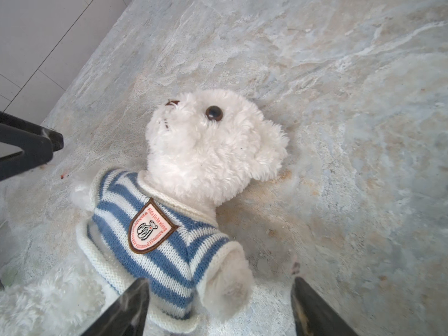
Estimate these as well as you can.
### Nearer to camera: the badge at <149, 227>, or the surface at <86, 72>? Return JSON.
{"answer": "badge at <149, 227>"}

### What's the spatial distance between the blue-and-white striped shirt at <161, 249> and the badge at <149, 227> (cm)? Return JSON.
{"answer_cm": 1.9}

### The blue-and-white striped shirt at <161, 249> — depth (cm)? Return JSON.
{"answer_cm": 14.0}

### Would you say the surface at <306, 233> sits under 8 centimetres away from the camera? Return JSON.
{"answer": false}

### Looking at this photo, would you say the surface at <143, 131> is nearer to the camera than the surface at <30, 315>? Return JSON.
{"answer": false}

### Estimate, in the real 3D scene, the distance from the surface at <306, 233> to the surface at <40, 194>. I need it in cm. Return JSON.
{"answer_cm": 45.5}

